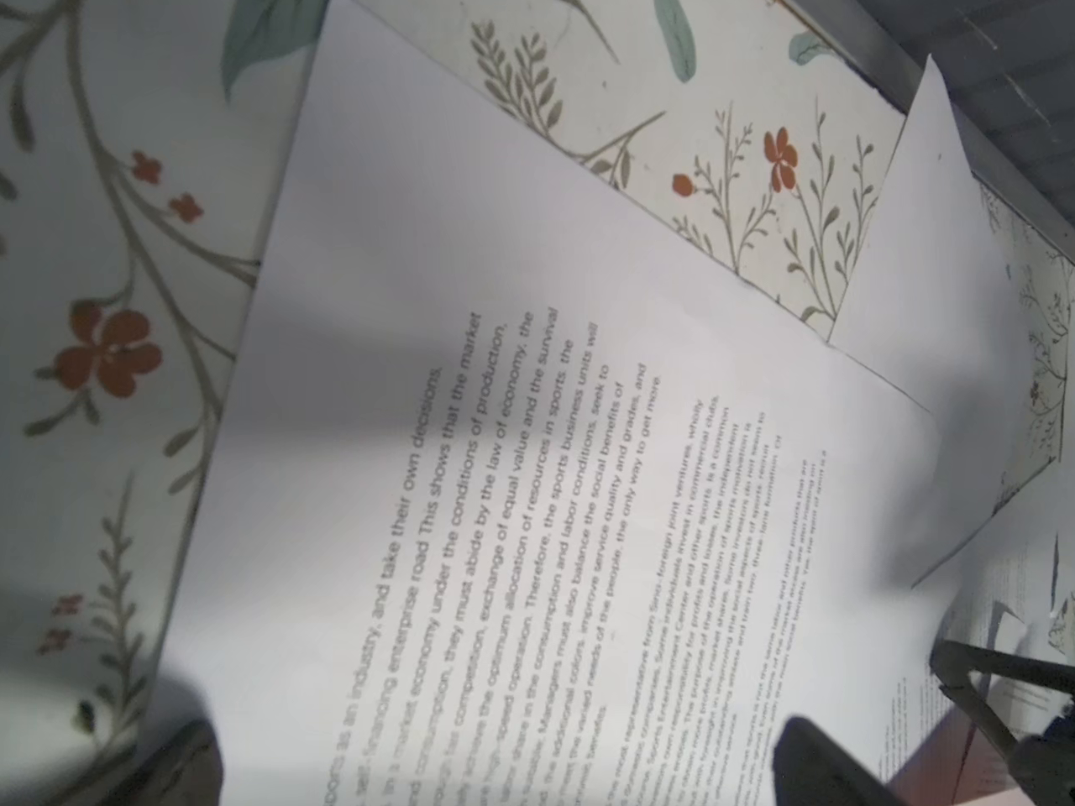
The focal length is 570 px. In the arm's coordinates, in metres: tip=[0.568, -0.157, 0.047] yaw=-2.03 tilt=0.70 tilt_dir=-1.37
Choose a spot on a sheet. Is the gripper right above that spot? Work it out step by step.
Sheet: at (541, 556)
Going straight down, the gripper lands at: (414, 685)
Gap right in the picture ≈ 0.033 m
Gap up in the picture ≈ 0.021 m
Picture right, in the arm's axes = (cos(yaw), sin(yaw)) = (cos(-2.03), sin(-2.03)) = (-0.443, -0.896)
Picture up, in the arm's axes = (-sin(yaw), cos(yaw)) = (0.896, -0.443)
Move = gap right * picture right + gap up * picture up = 0.033 * (-0.443, -0.896) + 0.021 * (0.896, -0.443) = (0.004, -0.039) m
New position = tip + move = (0.568, -0.157) + (0.004, -0.039) = (0.572, -0.196) m
Distance to move = sqrt(0.004^2 + (-0.039)^2) = 0.039 m
Lined up (within 0.02 m)? 0.039 >= 0.02, so no
